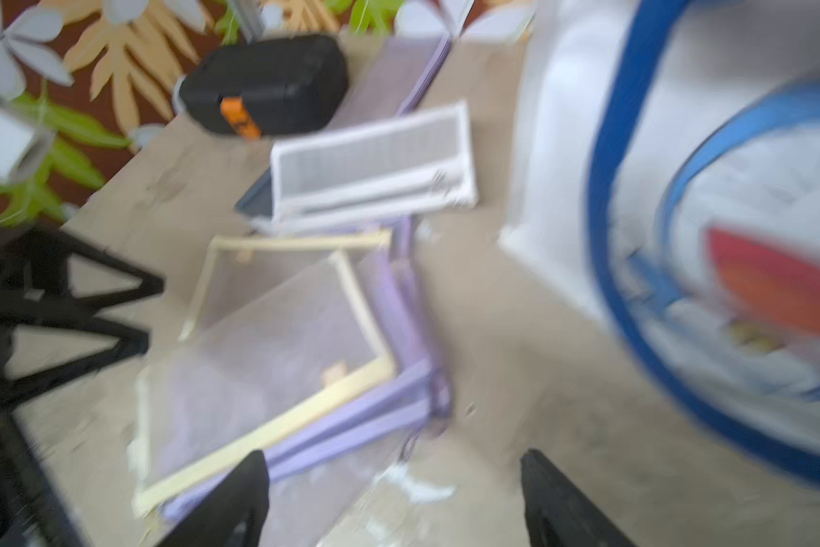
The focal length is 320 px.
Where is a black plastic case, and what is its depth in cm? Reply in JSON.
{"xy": [287, 76], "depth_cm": 41.9}
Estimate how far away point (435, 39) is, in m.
0.49
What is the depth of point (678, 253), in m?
0.16
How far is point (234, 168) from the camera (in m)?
0.47
